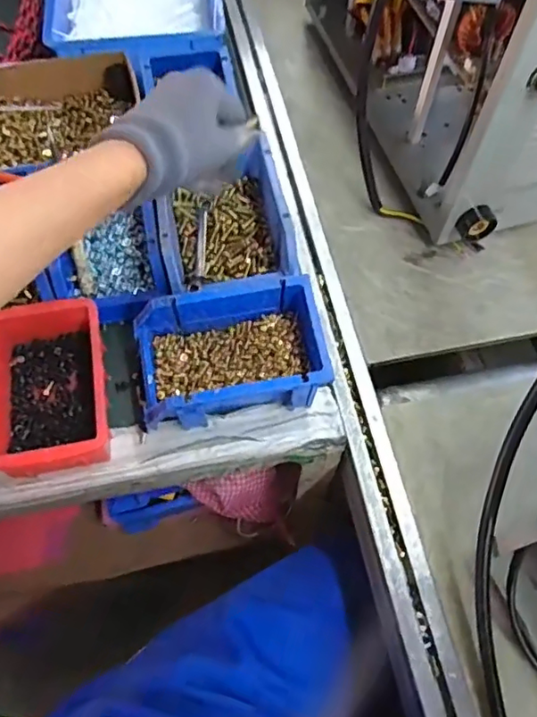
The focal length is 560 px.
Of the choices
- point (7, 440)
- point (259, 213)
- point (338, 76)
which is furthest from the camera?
point (338, 76)

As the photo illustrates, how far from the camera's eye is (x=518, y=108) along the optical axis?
0.462 meters

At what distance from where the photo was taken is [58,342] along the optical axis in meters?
0.535

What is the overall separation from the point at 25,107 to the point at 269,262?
0.360 meters

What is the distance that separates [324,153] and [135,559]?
2.197 ft

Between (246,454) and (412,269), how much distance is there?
28.8 cm

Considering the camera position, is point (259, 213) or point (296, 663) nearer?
point (296, 663)

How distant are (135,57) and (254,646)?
0.642m

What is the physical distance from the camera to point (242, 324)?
529 mm

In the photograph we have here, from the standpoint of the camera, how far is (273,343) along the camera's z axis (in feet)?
1.686

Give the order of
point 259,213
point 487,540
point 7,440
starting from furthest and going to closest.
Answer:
point 259,213
point 7,440
point 487,540

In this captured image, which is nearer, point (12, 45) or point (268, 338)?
point (268, 338)

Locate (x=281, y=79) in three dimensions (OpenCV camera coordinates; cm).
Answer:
(1.8, -38.0, 76.6)

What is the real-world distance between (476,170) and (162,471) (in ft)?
1.312

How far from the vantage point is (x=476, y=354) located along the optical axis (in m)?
0.579

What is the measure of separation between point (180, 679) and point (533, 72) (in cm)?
57.3

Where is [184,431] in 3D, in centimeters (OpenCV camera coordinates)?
(-7.5, 6.5, 50.1)

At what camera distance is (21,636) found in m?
0.838

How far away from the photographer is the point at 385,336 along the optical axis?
58.1 centimetres

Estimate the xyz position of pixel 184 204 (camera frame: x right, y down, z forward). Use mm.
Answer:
(-89, -162, 594)

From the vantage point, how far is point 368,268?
0.621 metres

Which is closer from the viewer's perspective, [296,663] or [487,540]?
[487,540]

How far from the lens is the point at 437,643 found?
45.2 centimetres
